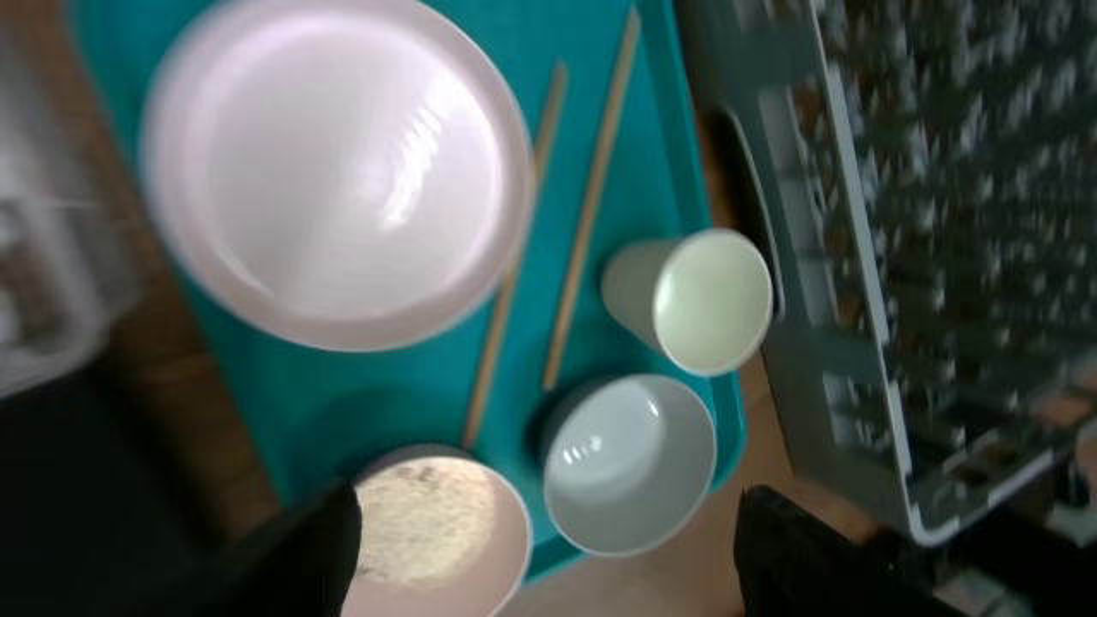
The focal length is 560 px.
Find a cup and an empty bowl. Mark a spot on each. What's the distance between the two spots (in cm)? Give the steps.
Cup: pixel (696, 300), depth: about 30.4 cm
Empty bowl: pixel (633, 463), depth: about 39.8 cm
Gap across the image: about 11.6 cm
Depth gap = 39.8 - 30.4 = 9.4 cm
Distance = sqrt(gap across the image^2 + depth gap^2) = sqrt(11.6^2 + 9.4^2) = 14.9 cm
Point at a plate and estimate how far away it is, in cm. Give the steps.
Pixel: (335, 163)
Opposite edges: (144, 176), (532, 176)
Size in the image = 532 - 144 = 388 px
Real size: about 19.1 cm
Distance from the camera = focal length * real size / size in the image = 560 * 19.1 / 388 = 27.6 cm
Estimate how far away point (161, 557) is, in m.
0.30
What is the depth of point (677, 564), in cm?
43.6
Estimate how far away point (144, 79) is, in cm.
26.5
